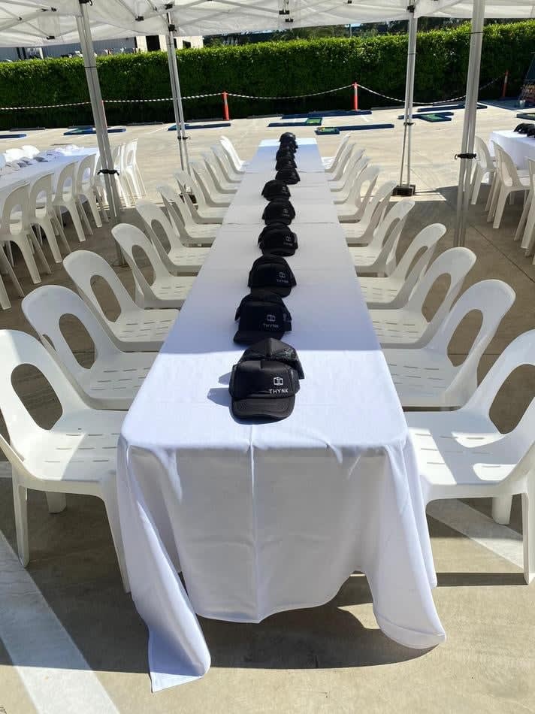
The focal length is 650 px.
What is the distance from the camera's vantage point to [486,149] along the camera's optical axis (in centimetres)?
735

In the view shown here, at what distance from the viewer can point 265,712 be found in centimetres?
190

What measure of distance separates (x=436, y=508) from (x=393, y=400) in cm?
96

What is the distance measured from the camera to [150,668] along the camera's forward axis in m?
2.03

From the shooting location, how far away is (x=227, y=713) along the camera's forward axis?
74.8 inches

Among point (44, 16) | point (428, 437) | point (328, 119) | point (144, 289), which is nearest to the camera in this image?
point (428, 437)

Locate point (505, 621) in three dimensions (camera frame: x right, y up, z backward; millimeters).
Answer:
(787, -876, -2154)

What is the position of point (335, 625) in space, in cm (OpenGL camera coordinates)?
(23, -90, -218)

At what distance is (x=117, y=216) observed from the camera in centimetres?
604

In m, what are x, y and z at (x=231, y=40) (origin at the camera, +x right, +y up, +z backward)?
(-1.99, 17.29, -35.56)

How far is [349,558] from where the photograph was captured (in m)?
2.04

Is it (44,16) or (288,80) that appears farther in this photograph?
(288,80)

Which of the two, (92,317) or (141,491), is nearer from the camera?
(141,491)

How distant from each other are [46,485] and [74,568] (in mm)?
419

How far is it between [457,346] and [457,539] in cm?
189

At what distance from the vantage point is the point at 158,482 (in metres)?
1.87

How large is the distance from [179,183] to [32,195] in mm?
1320

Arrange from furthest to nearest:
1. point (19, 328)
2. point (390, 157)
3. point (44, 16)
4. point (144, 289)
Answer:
1. point (390, 157)
2. point (44, 16)
3. point (19, 328)
4. point (144, 289)

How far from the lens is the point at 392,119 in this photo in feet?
55.2

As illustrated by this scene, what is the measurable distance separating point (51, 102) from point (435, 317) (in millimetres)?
21064

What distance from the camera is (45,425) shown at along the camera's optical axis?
3502 mm

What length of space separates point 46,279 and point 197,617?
446cm

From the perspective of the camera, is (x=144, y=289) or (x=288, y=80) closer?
(x=144, y=289)
